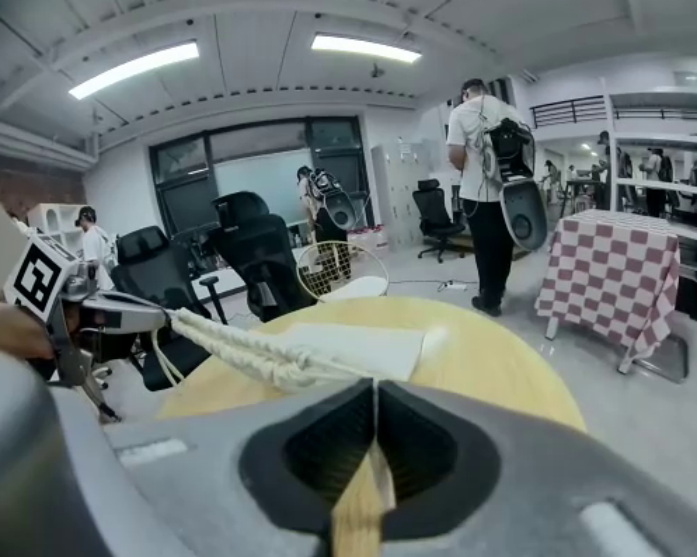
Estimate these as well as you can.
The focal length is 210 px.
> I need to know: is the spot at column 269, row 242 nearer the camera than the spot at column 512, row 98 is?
yes
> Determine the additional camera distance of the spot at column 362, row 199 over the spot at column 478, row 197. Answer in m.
2.80 meters
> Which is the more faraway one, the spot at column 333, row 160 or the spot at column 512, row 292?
the spot at column 333, row 160
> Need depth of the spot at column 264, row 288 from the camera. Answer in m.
1.27 meters
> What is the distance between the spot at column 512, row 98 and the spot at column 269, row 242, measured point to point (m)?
8.70 meters
